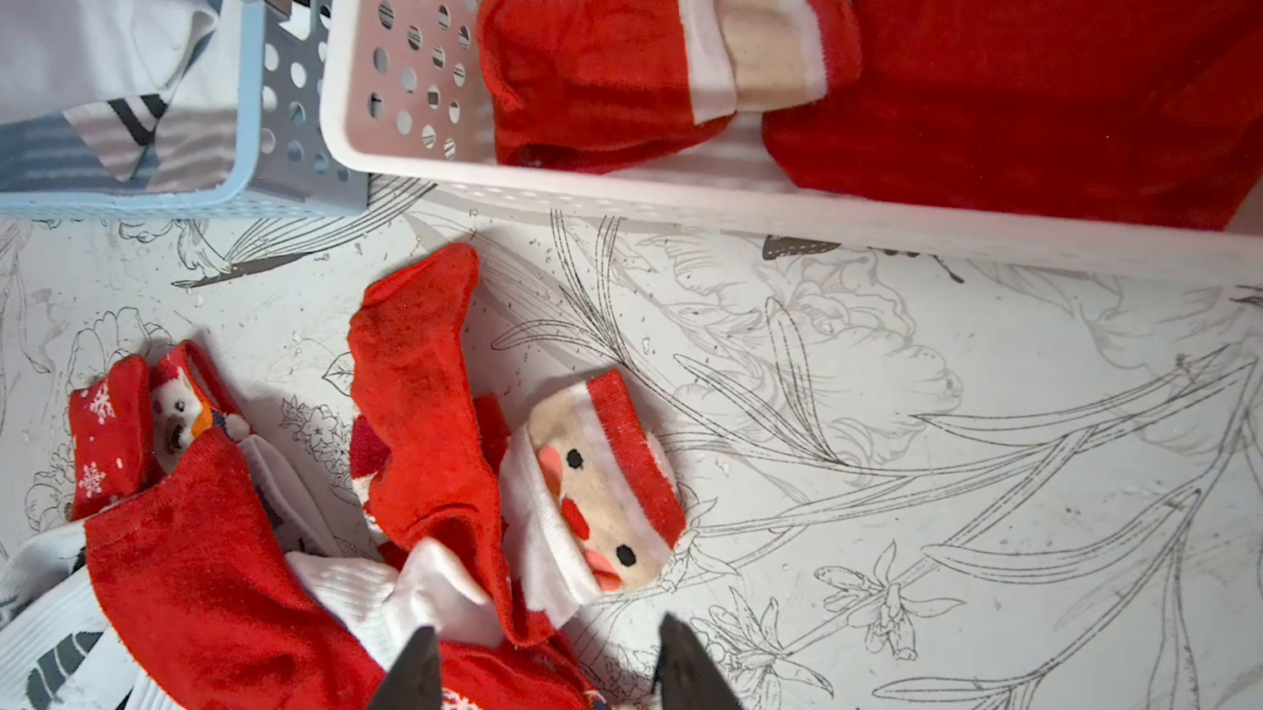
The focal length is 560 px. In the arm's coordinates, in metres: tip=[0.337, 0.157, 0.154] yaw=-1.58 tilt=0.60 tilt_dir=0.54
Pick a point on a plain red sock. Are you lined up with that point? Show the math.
Plain red sock: at (1062, 66)
Spot straight below the gripper: (665, 494)
Offset right in the picture: about 0.121 m
Offset up in the picture: about 0.131 m
Picture right, in the arm's axes = (cos(yaw), sin(yaw)) = (cos(-1.58), sin(-1.58)) = (-0.009, -1.000)
Picture up, in the arm's axes = (-sin(yaw), cos(yaw)) = (1.000, -0.009)
Move = offset right * picture right + offset up * picture up = 0.121 * (-0.009, -1.000) + 0.131 * (1.000, -0.009) = (0.130, -0.122) m
Goal = tip + move = (0.337, 0.157) + (0.130, -0.122) = (0.467, 0.035) m
Distance to move = sqrt(0.130^2 + (-0.122)^2) = 0.178 m
Lined up (within 0.02 m)? 0.178 >= 0.02, so no
